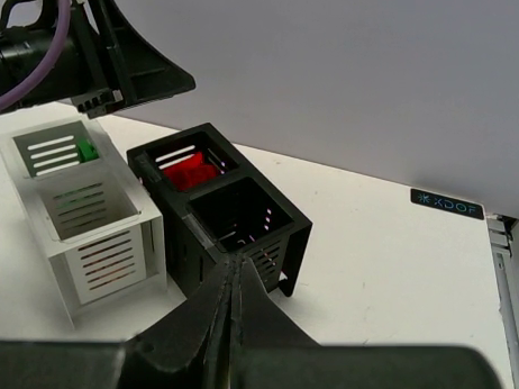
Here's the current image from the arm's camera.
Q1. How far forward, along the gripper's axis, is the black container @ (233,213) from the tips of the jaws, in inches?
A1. 9.3 inches.

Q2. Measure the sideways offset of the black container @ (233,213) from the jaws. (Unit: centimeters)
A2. 1.9 centimeters left.

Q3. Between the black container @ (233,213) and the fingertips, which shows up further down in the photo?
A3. The fingertips.

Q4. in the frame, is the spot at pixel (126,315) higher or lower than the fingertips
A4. Lower.

